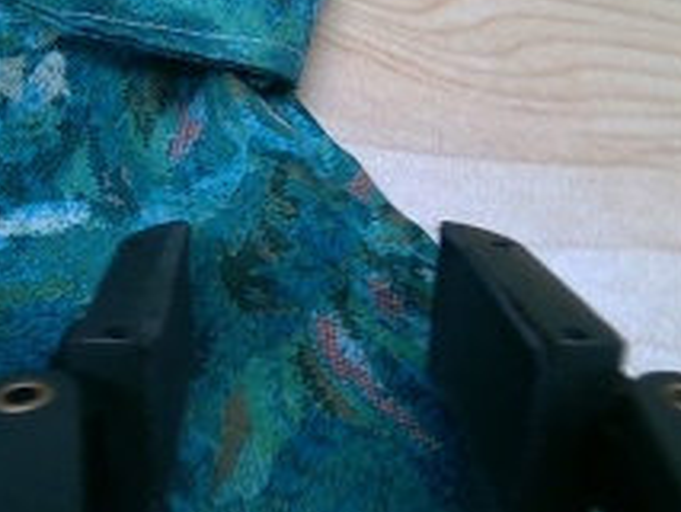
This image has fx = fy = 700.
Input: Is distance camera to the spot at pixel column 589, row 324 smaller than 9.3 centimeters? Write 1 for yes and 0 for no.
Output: 1
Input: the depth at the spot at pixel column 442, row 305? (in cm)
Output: The spot at pixel column 442, row 305 sits about 9.2 centimeters away.
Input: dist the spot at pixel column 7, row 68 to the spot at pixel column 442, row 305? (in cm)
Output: It's about 7.6 centimeters.
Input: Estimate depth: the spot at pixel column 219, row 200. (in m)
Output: Depth: 0.098 meters.
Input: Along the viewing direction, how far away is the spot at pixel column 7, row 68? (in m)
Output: That's 0.104 meters.
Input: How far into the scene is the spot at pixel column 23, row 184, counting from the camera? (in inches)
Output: 3.8 inches, roughly.
